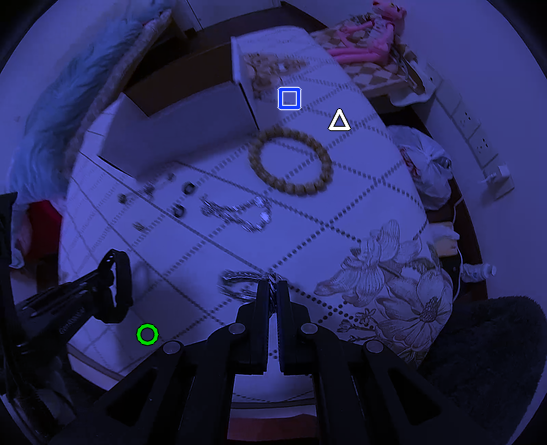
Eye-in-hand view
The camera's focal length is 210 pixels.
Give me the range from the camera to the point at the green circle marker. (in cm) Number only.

17.8

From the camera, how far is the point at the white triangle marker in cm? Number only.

19.1

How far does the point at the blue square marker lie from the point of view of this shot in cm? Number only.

21.2

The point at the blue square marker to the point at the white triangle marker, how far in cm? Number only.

6.8

